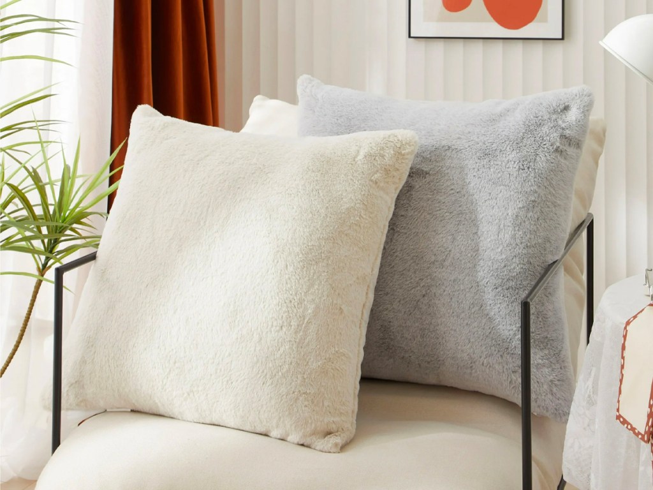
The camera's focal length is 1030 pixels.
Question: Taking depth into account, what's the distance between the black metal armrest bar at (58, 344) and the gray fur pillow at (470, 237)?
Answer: 0.64 m

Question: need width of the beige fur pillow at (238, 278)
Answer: 0.44 m

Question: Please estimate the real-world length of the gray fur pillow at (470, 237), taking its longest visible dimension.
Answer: 0.44 m

